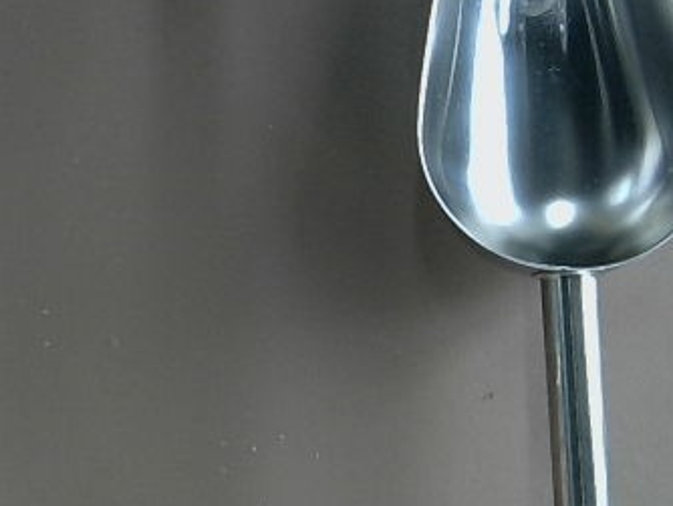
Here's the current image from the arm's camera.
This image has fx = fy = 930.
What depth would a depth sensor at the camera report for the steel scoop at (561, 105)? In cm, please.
Looks like 33.1 cm.
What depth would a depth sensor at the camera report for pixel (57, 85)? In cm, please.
Looks like 35.6 cm.
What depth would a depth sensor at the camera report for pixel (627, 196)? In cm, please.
Looks like 32.4 cm.
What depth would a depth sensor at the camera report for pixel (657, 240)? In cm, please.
Looks like 30.3 cm.
